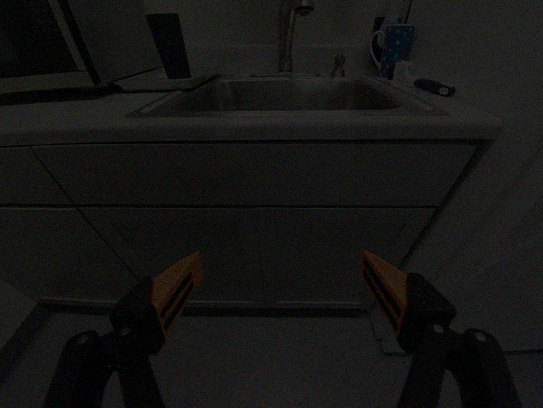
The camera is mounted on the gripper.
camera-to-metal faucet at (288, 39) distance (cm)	74.1
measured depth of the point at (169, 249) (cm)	63.0
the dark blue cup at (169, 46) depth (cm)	57.7
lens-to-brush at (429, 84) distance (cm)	51.6
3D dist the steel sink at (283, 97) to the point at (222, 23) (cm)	35.4
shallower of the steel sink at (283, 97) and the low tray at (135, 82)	low tray
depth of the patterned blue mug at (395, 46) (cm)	64.0
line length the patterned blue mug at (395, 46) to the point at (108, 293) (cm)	141.8
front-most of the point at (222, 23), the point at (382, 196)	point at (382, 196)
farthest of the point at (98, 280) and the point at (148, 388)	point at (98, 280)
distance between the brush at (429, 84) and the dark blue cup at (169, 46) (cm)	72.3
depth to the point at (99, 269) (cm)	72.5
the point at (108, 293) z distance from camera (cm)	84.9
